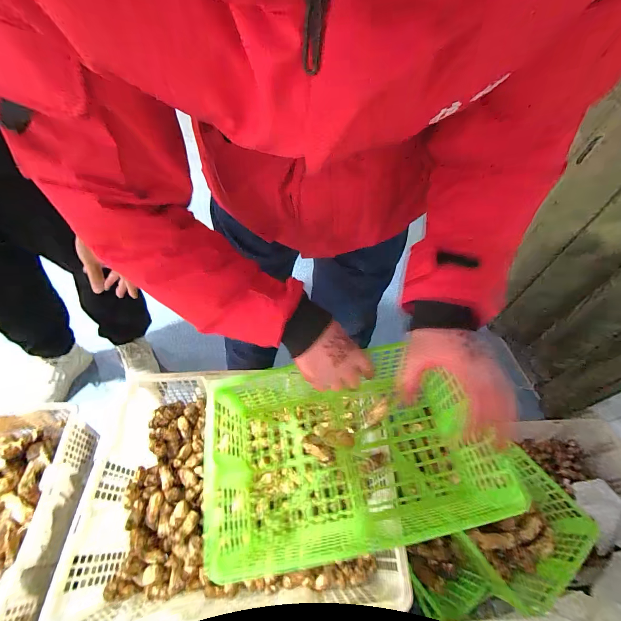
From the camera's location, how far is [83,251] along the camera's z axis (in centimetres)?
51.0

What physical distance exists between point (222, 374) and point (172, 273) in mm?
311

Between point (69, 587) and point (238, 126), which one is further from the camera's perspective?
point (69, 587)

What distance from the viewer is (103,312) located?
2.934 feet

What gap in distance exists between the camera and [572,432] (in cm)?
98.0

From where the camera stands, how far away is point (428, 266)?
324 millimetres

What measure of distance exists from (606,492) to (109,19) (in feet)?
4.432

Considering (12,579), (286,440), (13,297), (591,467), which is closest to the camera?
(286,440)

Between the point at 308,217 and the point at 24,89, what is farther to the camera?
the point at 308,217

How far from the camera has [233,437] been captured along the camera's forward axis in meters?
0.458

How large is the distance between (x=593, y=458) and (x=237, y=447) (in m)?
1.106

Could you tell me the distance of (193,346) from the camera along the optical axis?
1.139 metres

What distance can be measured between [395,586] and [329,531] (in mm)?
141

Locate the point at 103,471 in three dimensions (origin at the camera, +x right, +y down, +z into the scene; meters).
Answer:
(-0.332, 0.258, 0.479)

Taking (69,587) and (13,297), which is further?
(13,297)

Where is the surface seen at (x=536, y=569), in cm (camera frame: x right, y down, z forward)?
(39.9, 45.7, 52.7)

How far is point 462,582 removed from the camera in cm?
57.8

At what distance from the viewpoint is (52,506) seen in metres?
0.602

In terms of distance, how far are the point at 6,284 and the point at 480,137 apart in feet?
3.197

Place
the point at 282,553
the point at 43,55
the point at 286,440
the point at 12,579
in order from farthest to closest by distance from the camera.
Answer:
1. the point at 12,579
2. the point at 286,440
3. the point at 282,553
4. the point at 43,55

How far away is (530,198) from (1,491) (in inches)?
41.30

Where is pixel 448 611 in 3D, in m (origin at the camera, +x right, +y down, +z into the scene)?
(0.260, 0.567, 0.563)

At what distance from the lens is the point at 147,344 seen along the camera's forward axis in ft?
3.461
